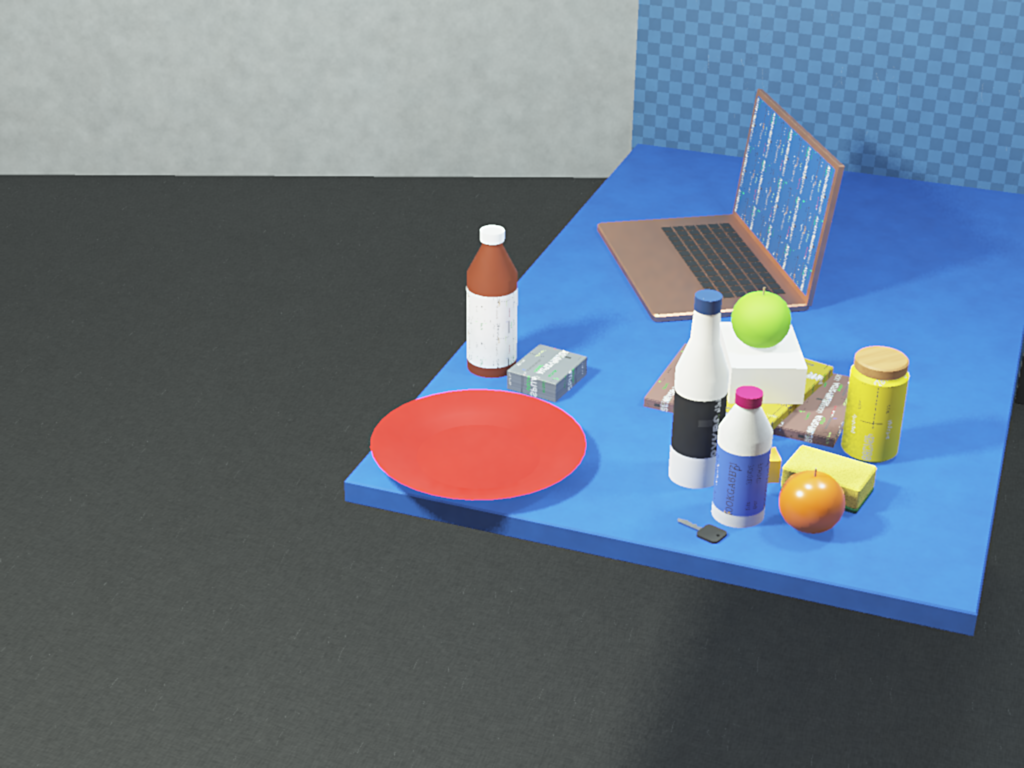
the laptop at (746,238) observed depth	2.4 m.
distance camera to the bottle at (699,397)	1.7 m.
